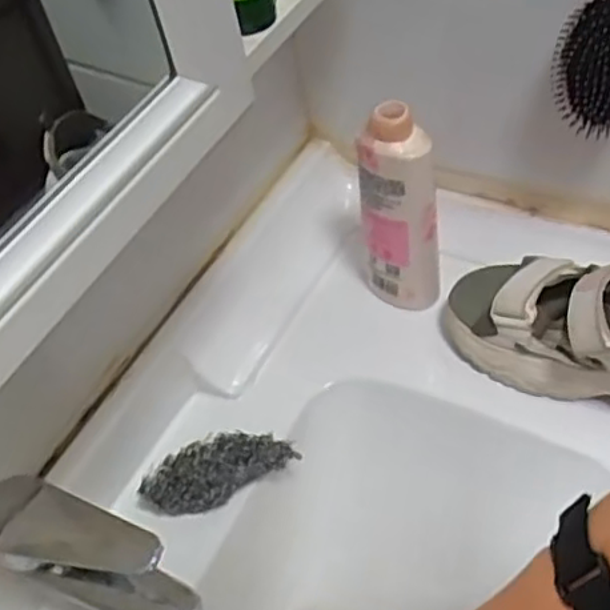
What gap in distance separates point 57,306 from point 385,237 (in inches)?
12.71

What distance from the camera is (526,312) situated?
1.893 ft

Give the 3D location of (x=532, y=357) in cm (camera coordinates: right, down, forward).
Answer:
(17.8, 4.1, 60.0)

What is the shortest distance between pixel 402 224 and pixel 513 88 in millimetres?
196

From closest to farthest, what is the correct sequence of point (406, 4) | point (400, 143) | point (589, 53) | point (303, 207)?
point (589, 53) → point (400, 143) → point (406, 4) → point (303, 207)

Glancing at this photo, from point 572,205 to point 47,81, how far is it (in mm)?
1381

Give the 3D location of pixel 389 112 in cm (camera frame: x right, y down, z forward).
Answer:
(6.2, -14.0, 56.0)

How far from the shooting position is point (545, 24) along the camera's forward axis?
641 millimetres

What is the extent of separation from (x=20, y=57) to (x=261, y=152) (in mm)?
1132

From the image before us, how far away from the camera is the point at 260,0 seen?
446mm

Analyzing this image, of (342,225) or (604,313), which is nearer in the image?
(604,313)

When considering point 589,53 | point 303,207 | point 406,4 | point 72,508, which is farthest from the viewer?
point 303,207

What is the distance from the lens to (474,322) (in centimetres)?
62.9

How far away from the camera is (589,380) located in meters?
0.59

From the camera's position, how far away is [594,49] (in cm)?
51.0

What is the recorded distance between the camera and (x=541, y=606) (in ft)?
1.21

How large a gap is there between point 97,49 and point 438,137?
0.40m

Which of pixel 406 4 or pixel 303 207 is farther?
pixel 303 207

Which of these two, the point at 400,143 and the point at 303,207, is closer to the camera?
the point at 400,143

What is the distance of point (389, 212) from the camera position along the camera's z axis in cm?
61.4

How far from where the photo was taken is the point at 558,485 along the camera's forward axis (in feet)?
2.00

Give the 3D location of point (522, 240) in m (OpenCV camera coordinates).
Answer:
(0.199, -0.059, 0.697)

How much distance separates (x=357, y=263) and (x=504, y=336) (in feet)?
0.66
